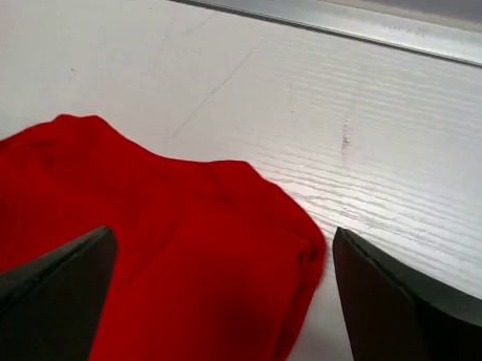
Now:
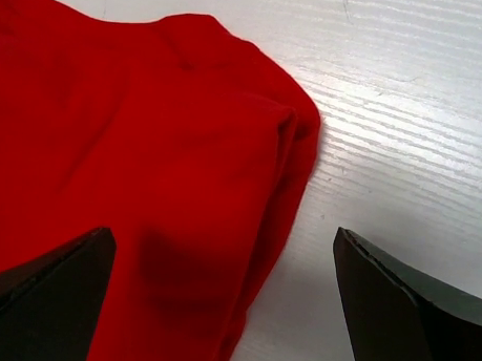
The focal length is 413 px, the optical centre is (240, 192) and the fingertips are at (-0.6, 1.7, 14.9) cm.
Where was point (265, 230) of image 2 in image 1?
[282, 327]
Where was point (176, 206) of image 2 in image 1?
[218, 308]
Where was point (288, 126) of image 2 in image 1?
[304, 254]
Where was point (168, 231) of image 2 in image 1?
[211, 327]
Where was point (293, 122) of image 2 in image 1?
[308, 251]
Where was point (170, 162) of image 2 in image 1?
[215, 274]
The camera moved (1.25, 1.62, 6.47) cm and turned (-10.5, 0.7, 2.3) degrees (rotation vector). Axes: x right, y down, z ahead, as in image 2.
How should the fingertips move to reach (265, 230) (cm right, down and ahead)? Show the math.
Match in image 1: (282, 327)
Lens distortion: small, but the shift is too small to rely on once the turn is undone
Estimated depth: about 18.5 cm
Right of the camera = (x - centre x) * depth / focal length = (265 - 240) * 18.5 / 413 = 1.1 cm
Down from the camera = (y - centre y) * depth / focal length = (230 - 192) * 18.5 / 413 = 1.7 cm
Offset = (right, down, depth) - fingertips = (1.1, 1.7, 18.5) - (-0.6, 1.7, 14.9) = (1.7, 0.0, 3.6) cm
Would closing now pinch that exact spot? no
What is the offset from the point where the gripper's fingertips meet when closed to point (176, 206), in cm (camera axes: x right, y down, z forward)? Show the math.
Match in image 1: (218, 308)
Lens distortion: small
Corrected for the turn = (218, 308) rotated by (10.5, -0.7, -2.3) degrees = (217, 230)
Parallax in x = 217 - 176 = 41 px
Pixels from centre = 217 - 240 = -23 px
Depth = (focal length * move right - pixels from centre * move ahead) / parallax = (413 * 1.25 - (-23) * 6.47) / 41 = (516.25 - (-148.81)) / 41 = 665.06 / 41 = 16.2 cm
Right of the camera = (x - centre x) * depth / focal length = (176 - 240) * 16.2 / 413 = -2.5 cm
Down from the camera = (y - centre y) * depth / focal length = (206 - 192) * 16.2 / 413 = 0.5 cm
Offset = (right, down, depth) - fingertips = (-2.5, 0.5, 16.2) - (-0.6, 1.7, 14.9) = (-1.9, -1.2, 1.3) cm
Would closing now pinch that exact spot? no
